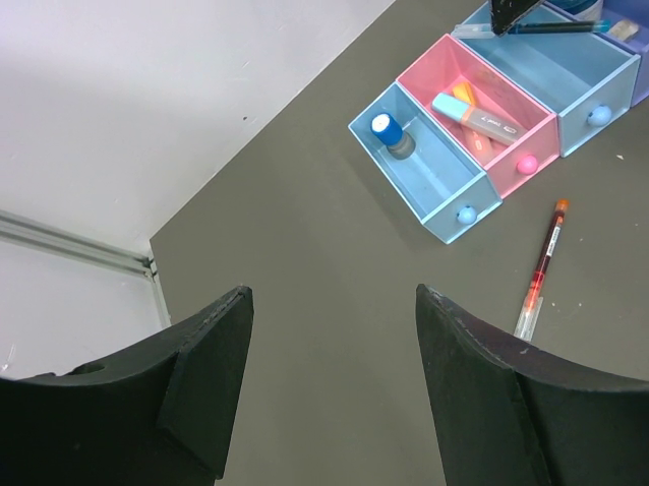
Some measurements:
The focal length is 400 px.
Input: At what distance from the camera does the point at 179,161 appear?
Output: It's 25 inches away.
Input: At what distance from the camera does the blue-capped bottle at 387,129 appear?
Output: It's 18 inches away.
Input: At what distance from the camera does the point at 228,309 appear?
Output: It's 5 inches away.
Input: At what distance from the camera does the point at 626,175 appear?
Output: It's 14 inches away.
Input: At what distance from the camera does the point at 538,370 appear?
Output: It's 3 inches away.
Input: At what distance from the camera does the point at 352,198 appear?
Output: It's 21 inches away.
